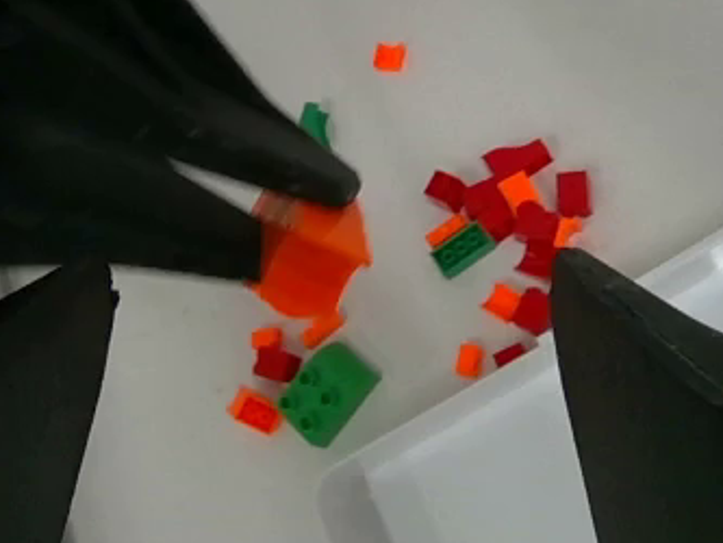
Would lifting the small orange brick located at (470, 355) straight up in the picture leave it on the left side of the image?
a: no b: yes
a
Counting pixel rows from the top of the image, which of the small orange brick located at (470, 355) or the bright orange lego located at (454, 224) has the higher row index?
a: the bright orange lego b: the small orange brick
b
Gripper shoves the small orange brick located at (470, 355) sideways, camera view: which way does it go, right or left?
a: left b: right
b
If this image is rotated 90 degrees counterclockwise, would the bright orange lego located at (454, 224) end up below or above the gripper?
a: below b: above
b
